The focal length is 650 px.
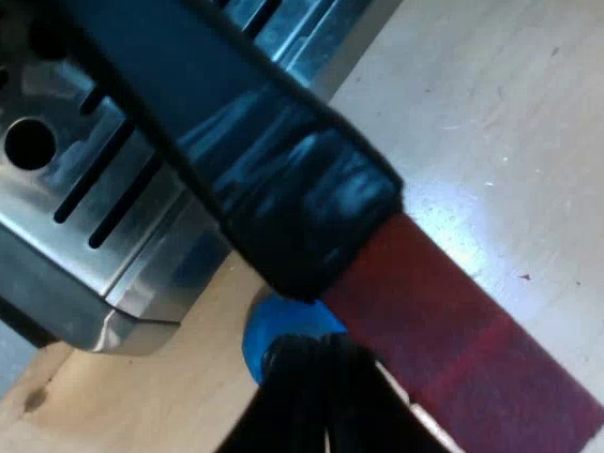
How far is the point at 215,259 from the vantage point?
0.944 ft

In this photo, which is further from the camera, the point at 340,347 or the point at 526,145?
the point at 526,145

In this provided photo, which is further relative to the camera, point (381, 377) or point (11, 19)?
point (11, 19)

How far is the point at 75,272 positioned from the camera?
0.773 ft

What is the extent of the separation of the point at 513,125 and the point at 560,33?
0.156ft

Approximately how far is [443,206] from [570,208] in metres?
0.06

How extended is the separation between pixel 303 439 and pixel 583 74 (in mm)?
268

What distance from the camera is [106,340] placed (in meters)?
0.25

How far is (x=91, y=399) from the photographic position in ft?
0.94

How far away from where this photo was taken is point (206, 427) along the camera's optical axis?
288 mm

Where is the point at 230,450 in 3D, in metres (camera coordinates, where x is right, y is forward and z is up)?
(-0.009, 0.079, -0.027)

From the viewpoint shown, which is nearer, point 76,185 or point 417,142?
point 76,185

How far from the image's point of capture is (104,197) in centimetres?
23.7

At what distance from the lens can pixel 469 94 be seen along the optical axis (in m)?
0.29

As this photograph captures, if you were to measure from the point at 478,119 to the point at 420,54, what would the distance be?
0.04 meters

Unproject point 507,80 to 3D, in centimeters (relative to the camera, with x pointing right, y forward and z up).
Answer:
(9.3, 29.6, 6.6)

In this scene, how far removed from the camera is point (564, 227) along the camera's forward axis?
293 mm
